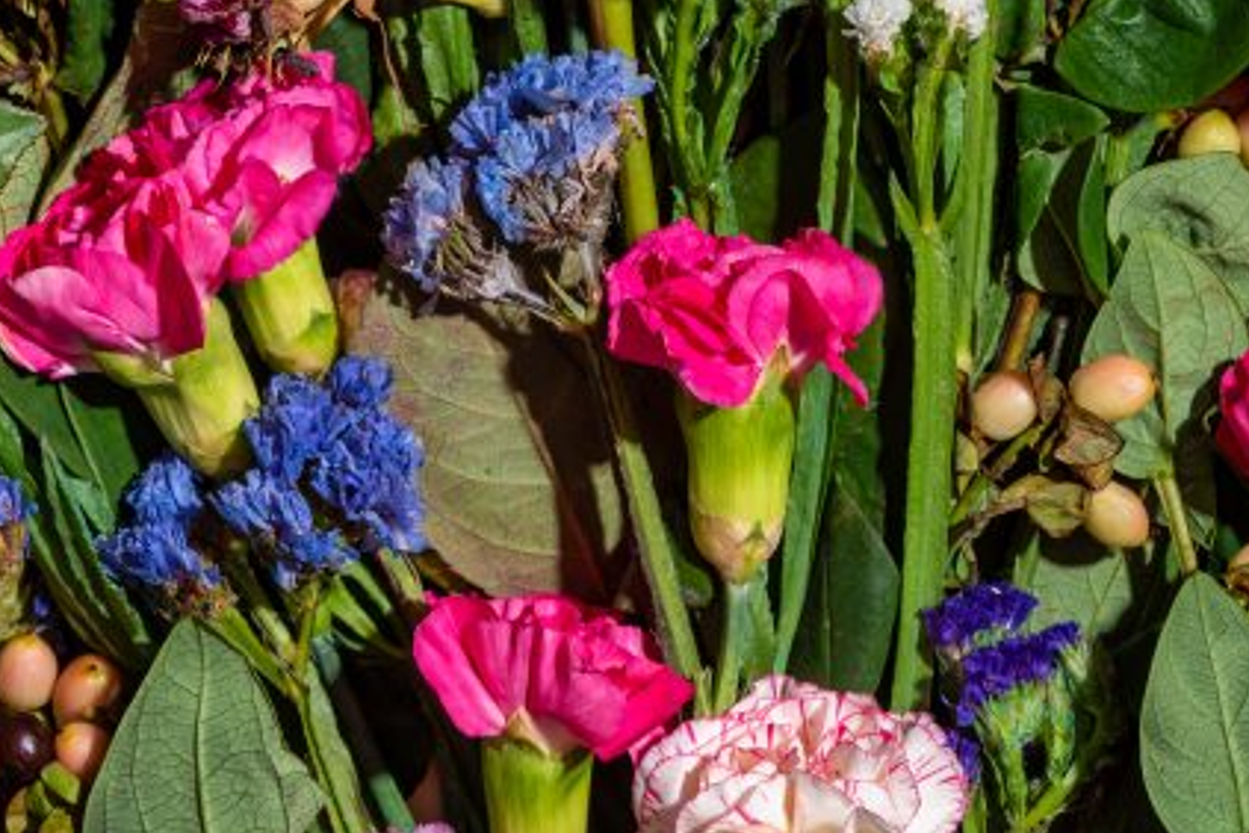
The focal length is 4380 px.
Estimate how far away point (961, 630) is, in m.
0.59
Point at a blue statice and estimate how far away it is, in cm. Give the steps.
Position in the image: (521, 190)
Edge pixels: (447, 296), (609, 57)
Size in pixels = sqrt((609 - 447)^2 + (296 - 57)^2) = 289 px
True size ≈ 3.9 cm
Depth = focal length * true size / size in pixels = 4380 * 3.9 / 289 = 59.1 cm
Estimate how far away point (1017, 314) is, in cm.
61.3
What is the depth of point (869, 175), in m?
0.60
